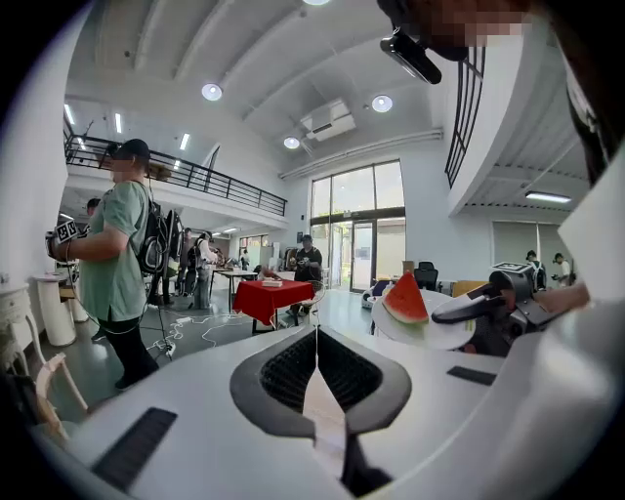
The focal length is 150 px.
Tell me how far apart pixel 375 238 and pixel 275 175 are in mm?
4693

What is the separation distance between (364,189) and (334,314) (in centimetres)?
400.0

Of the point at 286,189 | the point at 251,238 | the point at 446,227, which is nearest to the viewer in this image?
the point at 446,227

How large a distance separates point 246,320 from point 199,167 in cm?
440.3

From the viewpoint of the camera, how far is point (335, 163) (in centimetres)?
488.8

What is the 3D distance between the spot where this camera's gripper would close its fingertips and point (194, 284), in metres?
3.027

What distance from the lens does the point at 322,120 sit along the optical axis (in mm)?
3239

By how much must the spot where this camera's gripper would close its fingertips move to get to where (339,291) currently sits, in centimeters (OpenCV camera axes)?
(83.2, 120.9, 462.7)

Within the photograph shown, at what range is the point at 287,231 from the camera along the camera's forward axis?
5.946m

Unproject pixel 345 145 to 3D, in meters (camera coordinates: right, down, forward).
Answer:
(1.094, -3.781, 4.424)

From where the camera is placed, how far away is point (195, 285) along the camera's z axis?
7.313ft

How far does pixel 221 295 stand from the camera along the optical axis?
3.461 m

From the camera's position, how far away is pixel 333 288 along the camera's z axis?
507.2 cm

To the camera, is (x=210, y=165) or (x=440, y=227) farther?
(x=210, y=165)

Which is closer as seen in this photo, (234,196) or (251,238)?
(234,196)

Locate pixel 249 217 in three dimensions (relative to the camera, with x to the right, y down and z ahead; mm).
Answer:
(-2154, -1209, 4655)

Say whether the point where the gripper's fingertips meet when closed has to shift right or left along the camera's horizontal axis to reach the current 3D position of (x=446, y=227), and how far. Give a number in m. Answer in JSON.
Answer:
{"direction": "right", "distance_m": 3.414}

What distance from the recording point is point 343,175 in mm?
5045

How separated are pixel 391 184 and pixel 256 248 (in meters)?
5.860

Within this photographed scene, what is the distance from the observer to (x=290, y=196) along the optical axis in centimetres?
603.0

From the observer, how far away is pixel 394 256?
4033mm

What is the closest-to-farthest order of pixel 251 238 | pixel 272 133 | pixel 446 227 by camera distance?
pixel 446 227 < pixel 272 133 < pixel 251 238

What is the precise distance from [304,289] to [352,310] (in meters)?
1.687

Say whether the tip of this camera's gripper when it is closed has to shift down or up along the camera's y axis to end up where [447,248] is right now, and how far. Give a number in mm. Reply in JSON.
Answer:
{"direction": "up", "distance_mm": 174}

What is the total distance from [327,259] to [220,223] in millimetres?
4590

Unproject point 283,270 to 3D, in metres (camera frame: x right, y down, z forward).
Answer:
(-1.106, 0.619, 5.344)
